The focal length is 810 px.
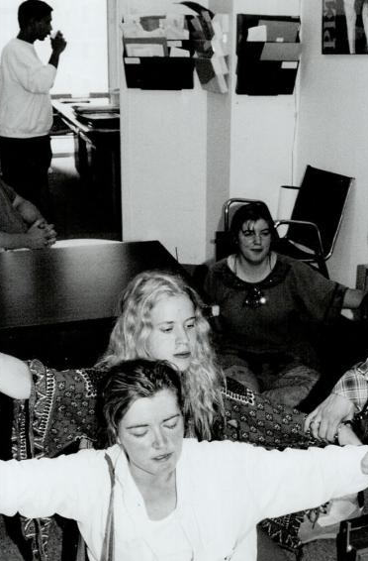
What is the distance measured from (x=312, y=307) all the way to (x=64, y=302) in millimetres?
937

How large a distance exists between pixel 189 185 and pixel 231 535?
13.9ft

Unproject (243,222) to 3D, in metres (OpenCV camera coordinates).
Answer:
(0.23, -0.22, 3.08)

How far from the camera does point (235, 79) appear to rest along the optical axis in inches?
201

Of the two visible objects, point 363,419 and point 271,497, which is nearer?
point 271,497

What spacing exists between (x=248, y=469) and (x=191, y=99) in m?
4.19

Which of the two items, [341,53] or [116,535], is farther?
[341,53]

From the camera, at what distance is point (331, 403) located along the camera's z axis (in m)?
2.30

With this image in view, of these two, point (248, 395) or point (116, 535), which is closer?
point (116, 535)

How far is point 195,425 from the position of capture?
2047 millimetres

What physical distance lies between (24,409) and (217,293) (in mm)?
1243

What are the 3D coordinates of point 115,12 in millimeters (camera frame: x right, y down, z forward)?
(-481, -1868, 5769)

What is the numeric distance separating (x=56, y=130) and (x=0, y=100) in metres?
4.17

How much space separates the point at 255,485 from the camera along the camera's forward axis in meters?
1.82

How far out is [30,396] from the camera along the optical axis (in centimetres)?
206

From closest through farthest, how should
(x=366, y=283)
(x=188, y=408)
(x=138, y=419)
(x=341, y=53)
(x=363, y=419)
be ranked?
1. (x=138, y=419)
2. (x=188, y=408)
3. (x=363, y=419)
4. (x=366, y=283)
5. (x=341, y=53)

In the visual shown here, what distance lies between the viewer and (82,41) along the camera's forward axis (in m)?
9.60

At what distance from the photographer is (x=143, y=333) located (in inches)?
84.3

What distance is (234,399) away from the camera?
2.18 metres

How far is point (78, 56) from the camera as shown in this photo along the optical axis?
980 cm

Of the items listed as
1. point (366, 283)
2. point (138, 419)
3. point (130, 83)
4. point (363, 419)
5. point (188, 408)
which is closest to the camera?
point (138, 419)

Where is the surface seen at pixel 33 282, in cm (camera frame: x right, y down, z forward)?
(-57, 1, 305)

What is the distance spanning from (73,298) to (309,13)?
293 cm
